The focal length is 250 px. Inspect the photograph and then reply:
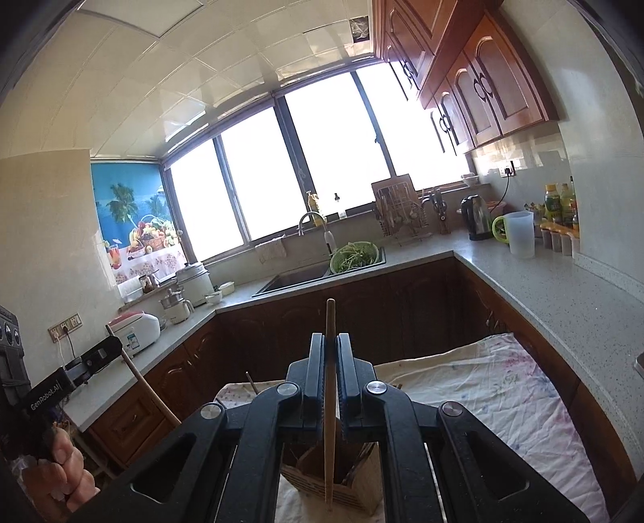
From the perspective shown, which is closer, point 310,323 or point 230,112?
point 310,323

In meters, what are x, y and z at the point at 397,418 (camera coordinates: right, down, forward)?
(0.020, 0.041, 0.061)

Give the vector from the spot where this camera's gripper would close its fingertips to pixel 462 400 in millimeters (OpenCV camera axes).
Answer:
(253, 197, 245)

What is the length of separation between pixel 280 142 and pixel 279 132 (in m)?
0.095

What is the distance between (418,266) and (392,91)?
1452mm

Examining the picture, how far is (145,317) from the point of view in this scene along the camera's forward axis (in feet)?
3.528

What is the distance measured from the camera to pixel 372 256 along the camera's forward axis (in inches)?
55.67

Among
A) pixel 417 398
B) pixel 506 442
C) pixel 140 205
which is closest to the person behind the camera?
pixel 506 442

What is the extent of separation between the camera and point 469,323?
1.047 meters

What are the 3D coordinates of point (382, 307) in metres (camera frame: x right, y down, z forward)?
(0.283, 0.165, 1.253)

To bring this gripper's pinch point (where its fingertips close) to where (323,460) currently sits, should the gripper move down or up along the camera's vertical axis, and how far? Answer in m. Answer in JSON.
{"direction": "down", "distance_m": 0.198}

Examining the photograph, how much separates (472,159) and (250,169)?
5.989ft

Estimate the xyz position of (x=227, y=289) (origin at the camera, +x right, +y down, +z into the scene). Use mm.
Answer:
(-739, 102, 1729)

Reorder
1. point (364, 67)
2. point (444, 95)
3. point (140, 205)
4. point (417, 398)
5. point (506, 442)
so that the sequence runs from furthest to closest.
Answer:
point (140, 205) > point (364, 67) > point (444, 95) > point (417, 398) > point (506, 442)

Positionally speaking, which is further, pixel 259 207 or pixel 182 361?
pixel 259 207

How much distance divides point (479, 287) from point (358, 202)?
1201 millimetres

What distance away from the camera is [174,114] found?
4.381 feet

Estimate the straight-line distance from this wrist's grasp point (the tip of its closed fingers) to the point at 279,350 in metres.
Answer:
1.422

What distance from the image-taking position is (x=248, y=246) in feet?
6.708

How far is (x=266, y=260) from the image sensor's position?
188.3 cm

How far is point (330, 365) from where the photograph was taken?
0.389 feet

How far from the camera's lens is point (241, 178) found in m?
1.958

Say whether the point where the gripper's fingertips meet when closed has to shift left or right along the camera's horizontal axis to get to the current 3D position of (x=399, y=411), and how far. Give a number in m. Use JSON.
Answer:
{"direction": "right", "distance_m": 0.020}

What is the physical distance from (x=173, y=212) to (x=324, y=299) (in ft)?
6.107

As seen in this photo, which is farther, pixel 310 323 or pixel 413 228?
pixel 413 228

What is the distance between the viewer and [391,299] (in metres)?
1.231

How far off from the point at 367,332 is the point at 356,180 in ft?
3.709
